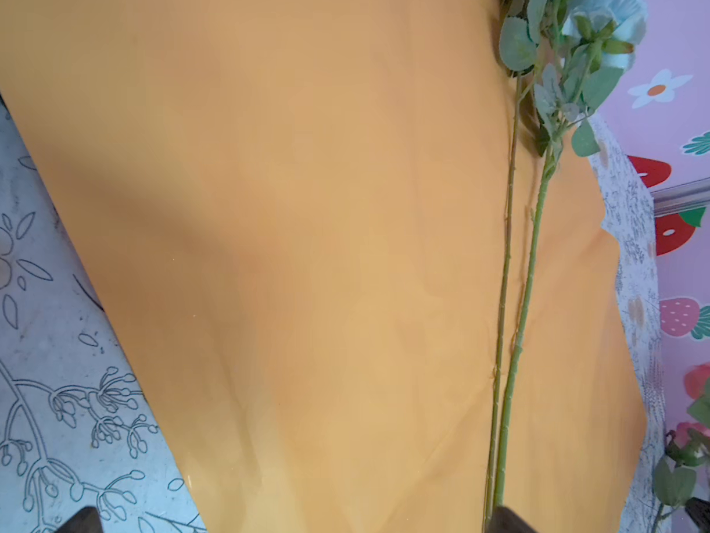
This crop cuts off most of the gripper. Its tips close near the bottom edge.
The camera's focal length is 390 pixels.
Give the end-effector-frame move to the orange paper near (299, 241), all three parts. Roughly is fine.
right: 0cm / up: 3cm / forward: 13cm
